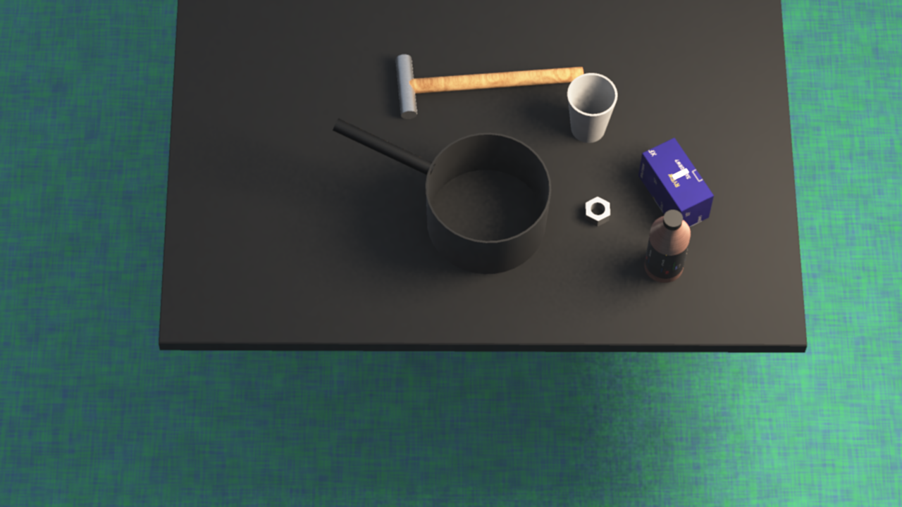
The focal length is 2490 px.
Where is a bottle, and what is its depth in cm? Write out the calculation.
Location: (667, 247)
Edge pixels: (648, 242), (686, 250)
Span in the image = √((686 − 648)² + (250 − 242)²) = 39 px
Physical span ≈ 6.1 cm
Distance from the camera = focal length × physical span ÷ span in the image = 2490 × 6.1 ÷ 39 = 389.5 cm
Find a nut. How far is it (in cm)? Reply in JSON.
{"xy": [597, 205], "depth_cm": 406.4}
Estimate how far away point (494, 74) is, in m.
4.16
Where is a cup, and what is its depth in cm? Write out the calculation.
Location: (590, 105)
Edge pixels: (590, 73), (596, 140)
Span in the image = √((596 − 590)² + (140 − 73)²) = 67 px
Physical span ≈ 11.3 cm
Distance from the camera = focal length × physical span ÷ span in the image = 2490 × 11.3 ÷ 67 = 420.0 cm
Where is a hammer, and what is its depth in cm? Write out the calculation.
Location: (470, 82)
Edge pixels: (398, 87), (582, 69)
Span in the image = √((582 − 398)² + (87 − 69)²) = 185 px
Physical span ≈ 31.1 cm
Distance from the camera = focal length × physical span ÷ span in the image = 2490 × 31.1 ÷ 185 = 418.6 cm
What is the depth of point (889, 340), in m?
4.64
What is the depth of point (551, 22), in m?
4.24
